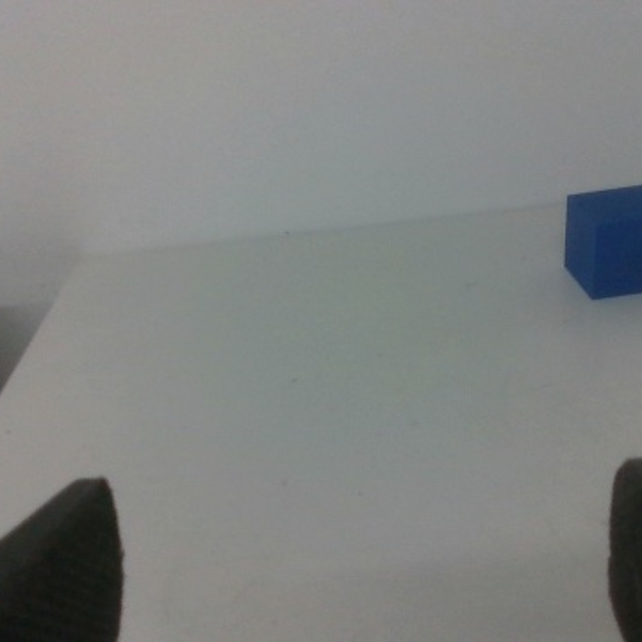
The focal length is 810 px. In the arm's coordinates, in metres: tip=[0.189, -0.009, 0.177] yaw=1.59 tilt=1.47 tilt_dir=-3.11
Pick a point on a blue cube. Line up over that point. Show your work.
Blue cube: pixel (621, 234)
Going straight down, the gripper lands: below the picture
Offset right in the picture: about 0.152 m
Offset up in the picture: about 0.361 m
Picture right, in the arm's axes = (cos(yaw), sin(yaw)) = (cos(1.59), sin(1.59)) = (-0.019, 1.000)
Picture up, in the arm's axes = (-sin(yaw), cos(yaw)) = (-1.000, -0.019)
Move = offset right * picture right + offset up * picture up = 0.152 * (-0.019, 1.000) + 0.361 * (-1.000, -0.019) = (-0.364, 0.145) m
New position = tip + move = (0.189, -0.009) + (-0.364, 0.145) = (-0.175, 0.136) m
Length of the move = sqrt((-0.364)^2 + 0.145^2) = 0.392 m
Lined up to begin with (within 0.02 m)? 0.392 >= 0.02, so no
